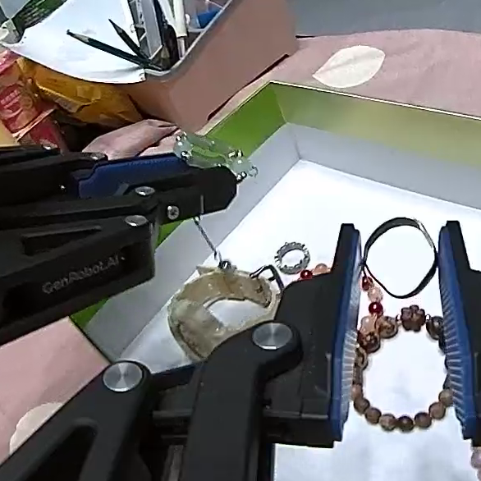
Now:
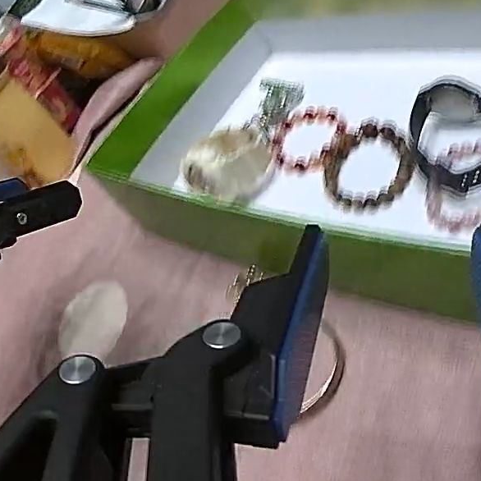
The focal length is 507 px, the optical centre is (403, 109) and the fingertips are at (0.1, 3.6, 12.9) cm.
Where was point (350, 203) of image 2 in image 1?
[378, 416]
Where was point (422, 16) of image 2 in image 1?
out of view
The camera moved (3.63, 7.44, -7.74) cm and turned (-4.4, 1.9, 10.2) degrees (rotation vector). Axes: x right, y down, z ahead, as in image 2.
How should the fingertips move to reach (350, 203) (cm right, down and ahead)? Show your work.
Same point in image 1: (378, 416)
Lens distortion: too large to triangulate
Estimated depth: about 29.3 cm
Right of the camera = (x - centre x) * depth / focal length = (350 - 403) * 29.3 / 507 = -3.1 cm
Down from the camera = (y - centre y) * depth / focal length = (203 - 109) * 29.3 / 507 = 5.4 cm
Offset = (right, down, depth) - fingertips = (-3.1, 5.4, 29.3) - (0.1, 3.6, 12.9) = (-3.2, 1.8, 16.4) cm
Between the fingers? no
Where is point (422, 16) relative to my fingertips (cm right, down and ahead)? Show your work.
Same point in image 1: out of view, so can't triangulate
Estimated depth: about 36.3 cm
Right of the camera = (x - centre x) * depth / focal length = (422 - 403) * 36.3 / 507 = 1.4 cm
Down from the camera = (y - centre y) * depth / focal length = (16 - 109) * 36.3 / 507 = -6.7 cm
Offset = (right, down, depth) - fingertips = (1.4, -6.7, 36.3) - (0.1, 3.6, 12.9) = (1.3, -10.3, 23.4) cm
Between the fingers? no
